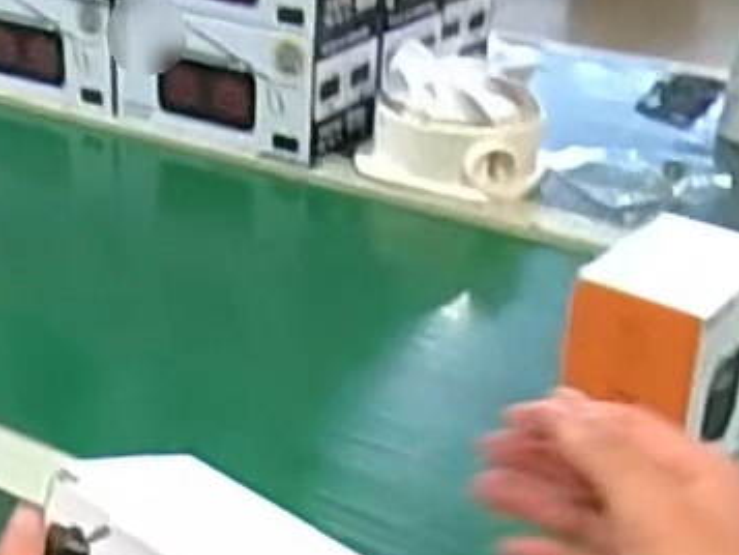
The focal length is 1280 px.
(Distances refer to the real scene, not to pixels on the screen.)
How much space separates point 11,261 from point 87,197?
124 mm

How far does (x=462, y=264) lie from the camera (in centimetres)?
94.8

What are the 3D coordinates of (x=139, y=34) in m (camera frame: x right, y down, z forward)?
(-0.183, -0.193, 1.000)

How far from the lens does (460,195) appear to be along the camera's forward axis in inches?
36.59

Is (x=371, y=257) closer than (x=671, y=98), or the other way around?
(x=371, y=257)

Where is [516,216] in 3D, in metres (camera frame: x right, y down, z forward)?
(0.103, -0.044, 0.917)

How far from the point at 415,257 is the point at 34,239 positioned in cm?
37.0

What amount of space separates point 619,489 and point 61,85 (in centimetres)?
75.2

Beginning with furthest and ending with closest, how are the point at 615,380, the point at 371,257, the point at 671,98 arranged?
the point at 671,98 → the point at 371,257 → the point at 615,380

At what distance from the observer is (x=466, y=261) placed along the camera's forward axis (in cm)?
94.5

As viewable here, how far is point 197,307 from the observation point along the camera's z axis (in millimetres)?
1096

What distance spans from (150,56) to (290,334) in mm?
257

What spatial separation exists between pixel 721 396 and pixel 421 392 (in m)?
0.44

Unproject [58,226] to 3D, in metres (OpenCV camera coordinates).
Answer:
(-0.274, -0.045, 1.107)

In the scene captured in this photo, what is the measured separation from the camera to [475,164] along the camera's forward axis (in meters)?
0.93

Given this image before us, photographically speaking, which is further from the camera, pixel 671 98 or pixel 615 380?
pixel 671 98

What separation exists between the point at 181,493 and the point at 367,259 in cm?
60.7

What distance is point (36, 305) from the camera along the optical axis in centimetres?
116.4

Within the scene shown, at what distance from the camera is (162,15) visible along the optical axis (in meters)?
0.98

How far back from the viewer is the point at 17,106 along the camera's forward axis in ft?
3.54

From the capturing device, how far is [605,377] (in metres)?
0.60

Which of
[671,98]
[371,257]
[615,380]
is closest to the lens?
[615,380]
